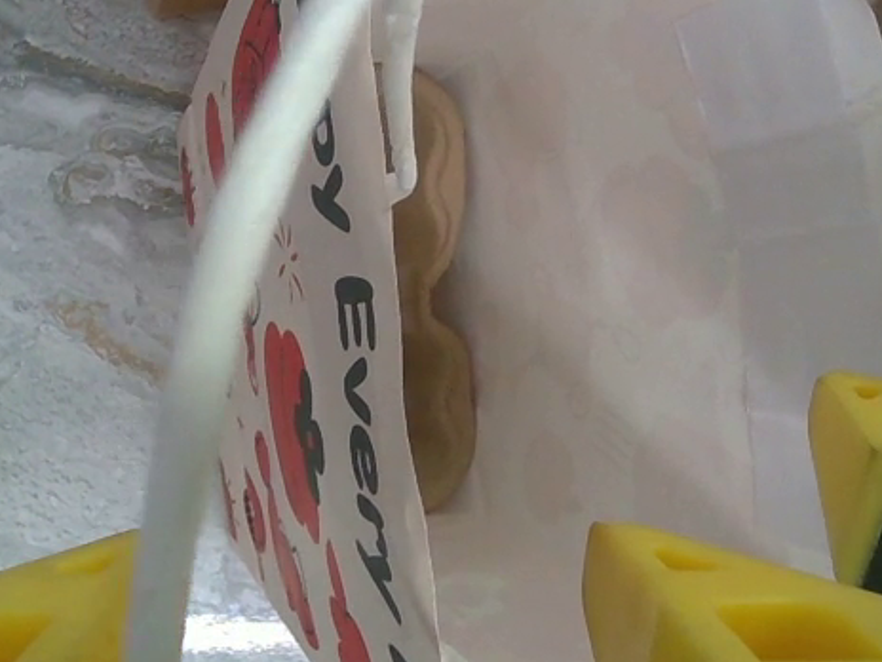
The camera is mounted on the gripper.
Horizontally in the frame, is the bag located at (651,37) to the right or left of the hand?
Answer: right
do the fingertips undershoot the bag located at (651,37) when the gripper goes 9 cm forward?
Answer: yep
